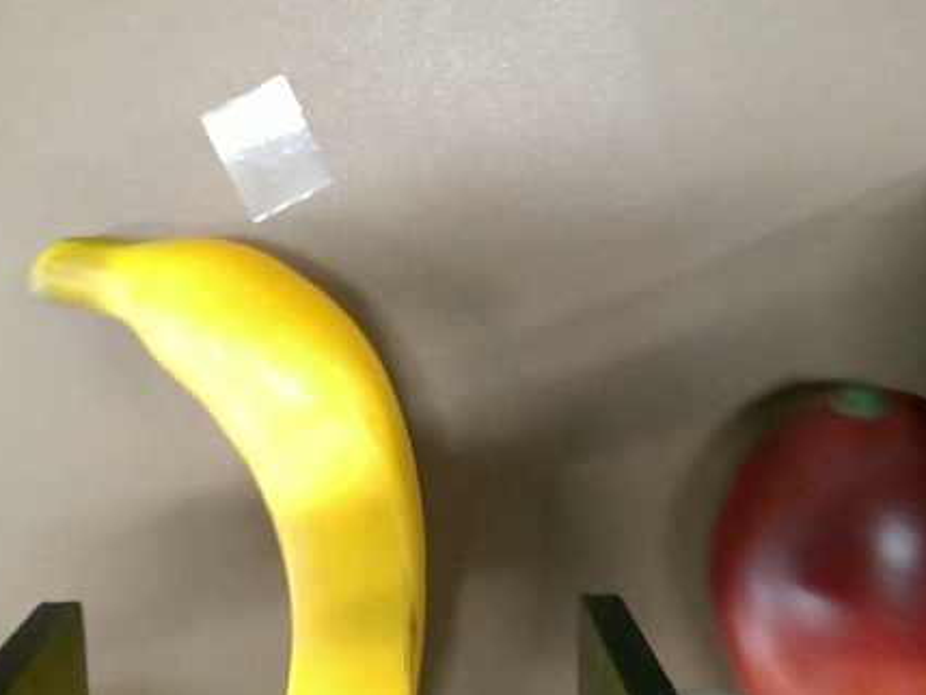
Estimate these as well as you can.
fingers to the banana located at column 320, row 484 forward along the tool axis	23 mm
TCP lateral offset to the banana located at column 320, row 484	left: 5 mm
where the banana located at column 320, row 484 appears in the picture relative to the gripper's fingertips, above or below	above
